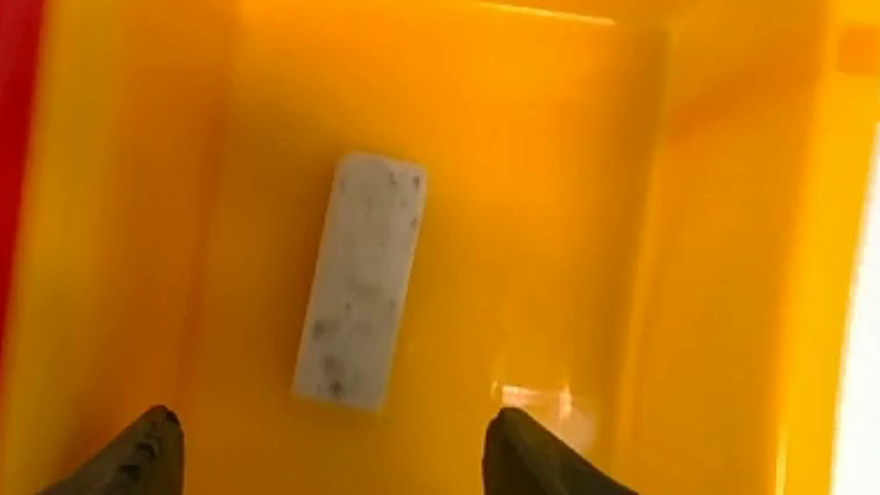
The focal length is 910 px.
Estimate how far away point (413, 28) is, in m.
0.20
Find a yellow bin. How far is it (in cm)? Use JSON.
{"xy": [597, 1], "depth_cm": 18.3}
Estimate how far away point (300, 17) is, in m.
0.20
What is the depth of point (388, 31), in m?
0.20
